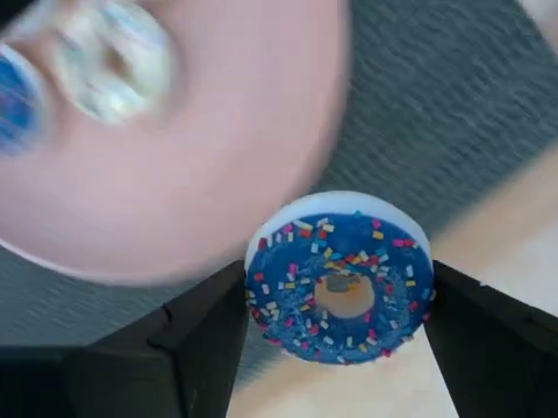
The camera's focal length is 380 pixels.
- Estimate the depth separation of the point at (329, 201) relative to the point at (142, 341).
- ~2.5 centimeters
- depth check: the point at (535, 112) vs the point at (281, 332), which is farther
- the point at (535, 112)
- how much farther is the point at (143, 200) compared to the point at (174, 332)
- ~11.9 centimeters
